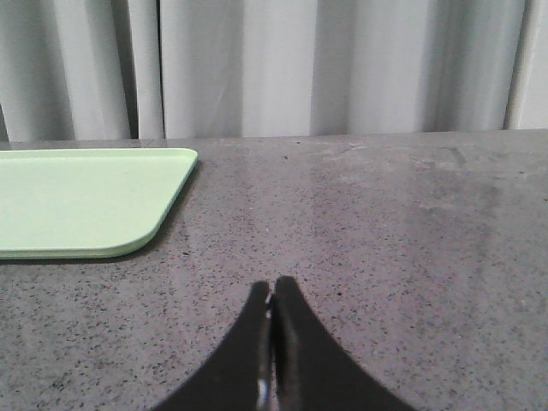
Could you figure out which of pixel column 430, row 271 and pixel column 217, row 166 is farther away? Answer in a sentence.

Of pixel column 430, row 271 and pixel column 217, row 166, the one farther from the camera is pixel column 217, row 166.

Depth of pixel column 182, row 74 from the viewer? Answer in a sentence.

The distance from the camera to pixel column 182, row 74 is 24.9 inches.

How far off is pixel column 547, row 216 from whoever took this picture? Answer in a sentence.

Measured from the camera, pixel column 547, row 216 is 14.7 inches away.

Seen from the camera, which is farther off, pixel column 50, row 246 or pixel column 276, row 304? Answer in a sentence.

Of pixel column 50, row 246 and pixel column 276, row 304, the camera is farther from pixel column 50, row 246.

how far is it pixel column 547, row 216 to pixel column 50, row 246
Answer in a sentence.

The estimated distance from pixel column 50, row 246 to pixel column 547, row 216 is 16.6 inches.

